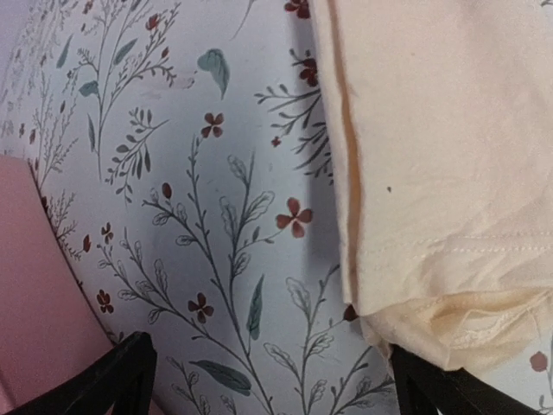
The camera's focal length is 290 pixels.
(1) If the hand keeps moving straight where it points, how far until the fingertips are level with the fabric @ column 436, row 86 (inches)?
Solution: About 1.1 inches along the axis.
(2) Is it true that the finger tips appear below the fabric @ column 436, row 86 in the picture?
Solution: Yes.
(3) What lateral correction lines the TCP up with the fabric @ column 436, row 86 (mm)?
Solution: 53 millimetres right, more or less.
